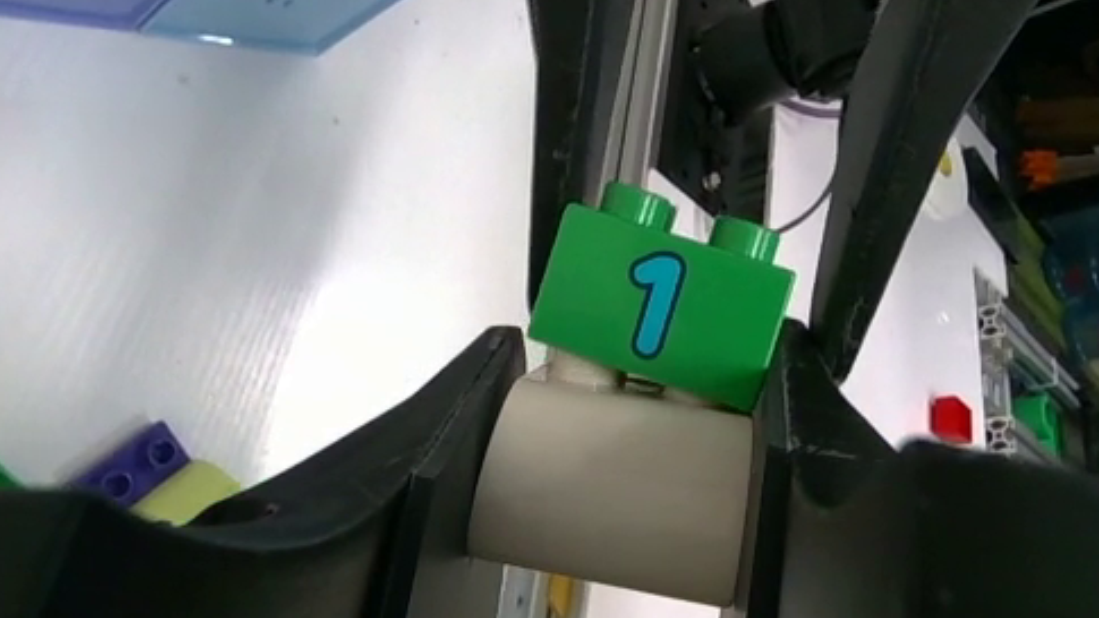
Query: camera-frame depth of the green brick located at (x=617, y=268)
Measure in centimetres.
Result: 11.6
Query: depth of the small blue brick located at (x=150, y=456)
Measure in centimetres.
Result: 27.1
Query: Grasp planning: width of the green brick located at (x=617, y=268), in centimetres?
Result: 1.9
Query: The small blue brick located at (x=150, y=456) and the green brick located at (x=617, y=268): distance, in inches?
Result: 8.6
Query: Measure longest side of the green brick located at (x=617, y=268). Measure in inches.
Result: 1.2
